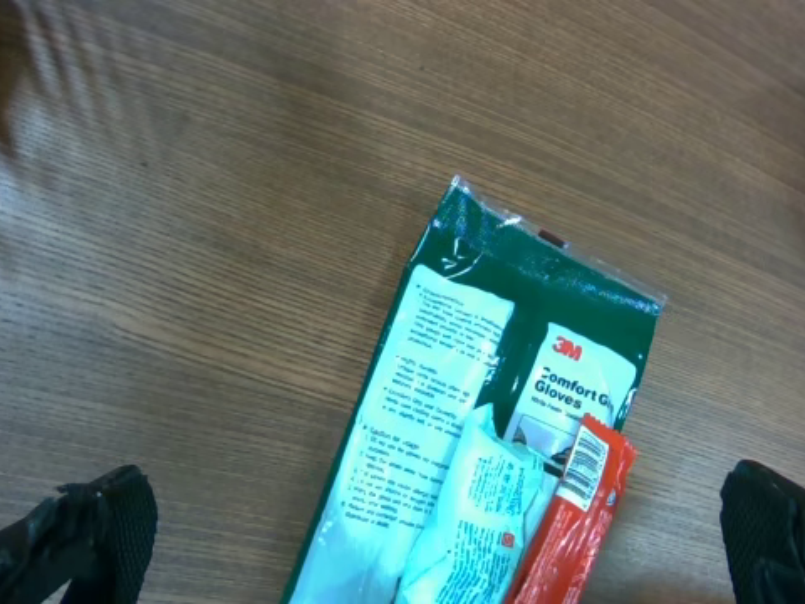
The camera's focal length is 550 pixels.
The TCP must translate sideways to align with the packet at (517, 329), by 3.8 centimeters right.
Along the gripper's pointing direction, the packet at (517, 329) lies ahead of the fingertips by 15.9 centimeters.
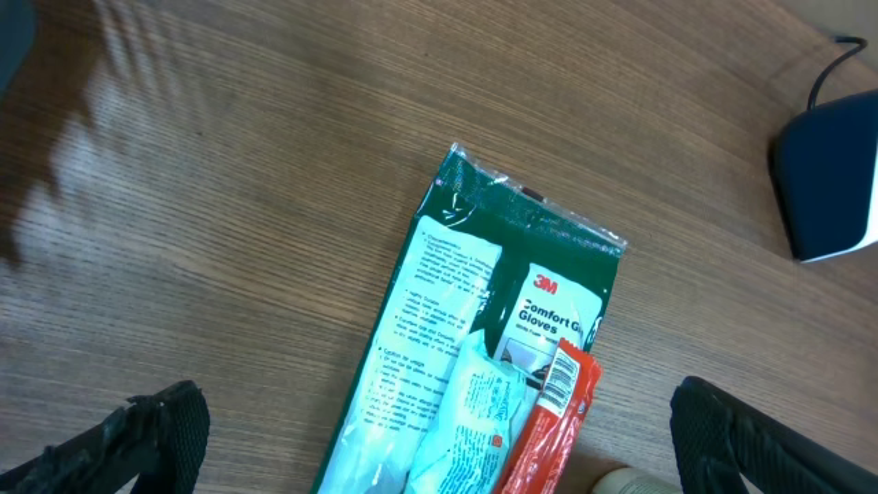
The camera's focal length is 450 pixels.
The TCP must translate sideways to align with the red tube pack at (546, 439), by 5.2 centimeters right.
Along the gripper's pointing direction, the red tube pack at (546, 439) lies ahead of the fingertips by 8.4 centimeters.
